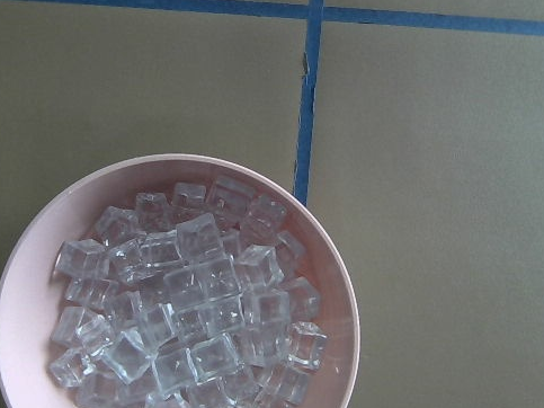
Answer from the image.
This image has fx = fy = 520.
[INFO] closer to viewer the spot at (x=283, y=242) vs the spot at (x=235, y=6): spot at (x=283, y=242)
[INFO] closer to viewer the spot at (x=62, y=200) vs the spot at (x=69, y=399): spot at (x=62, y=200)
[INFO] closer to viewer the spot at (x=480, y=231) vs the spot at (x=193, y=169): spot at (x=193, y=169)
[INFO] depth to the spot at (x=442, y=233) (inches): 15
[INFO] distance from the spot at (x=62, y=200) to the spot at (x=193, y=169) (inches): 3
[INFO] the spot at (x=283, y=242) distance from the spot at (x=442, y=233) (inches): 5
